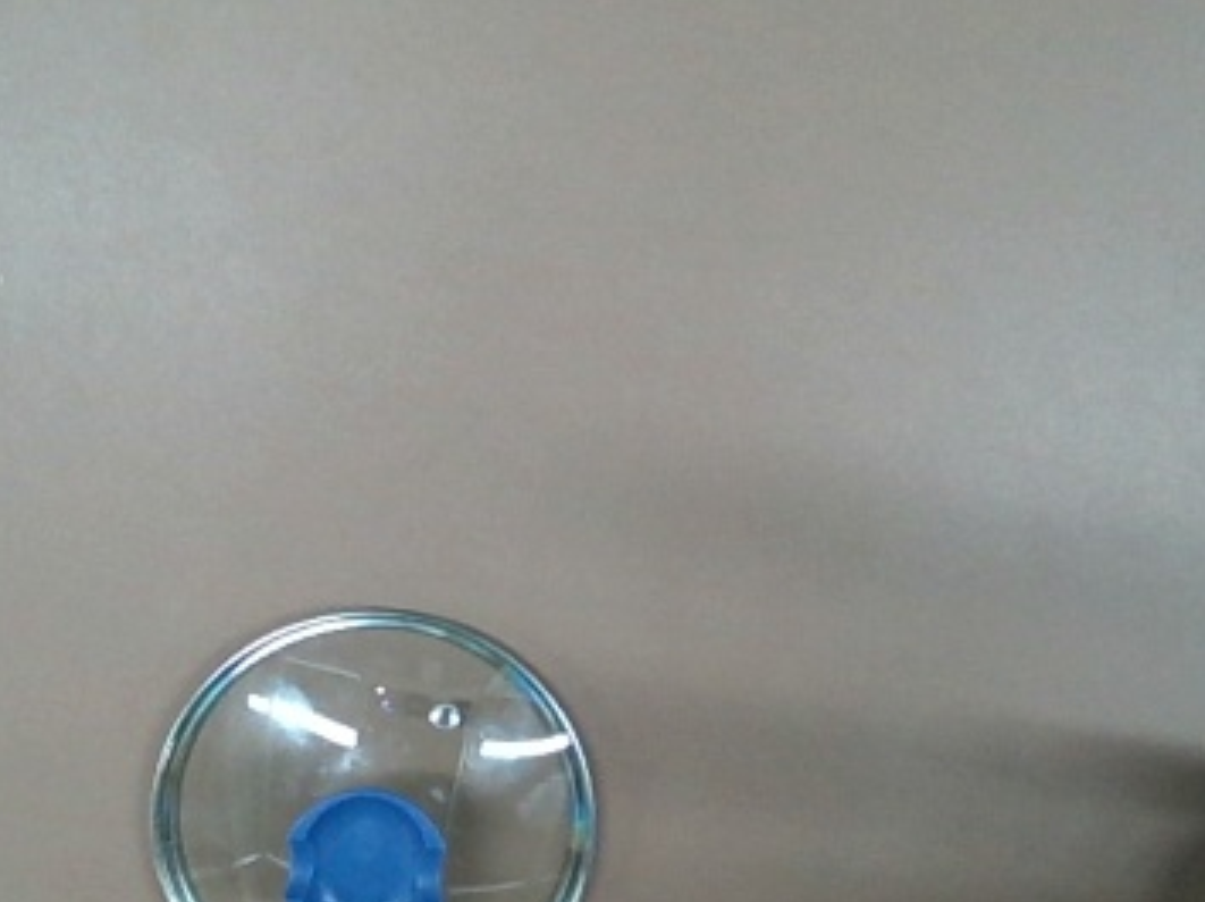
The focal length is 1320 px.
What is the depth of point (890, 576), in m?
0.516
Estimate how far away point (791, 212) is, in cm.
49.4
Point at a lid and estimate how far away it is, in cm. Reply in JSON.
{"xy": [372, 781], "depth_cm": 51.6}
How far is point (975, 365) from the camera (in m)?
0.505
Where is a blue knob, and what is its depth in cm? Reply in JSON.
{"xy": [362, 890], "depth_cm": 47.1}
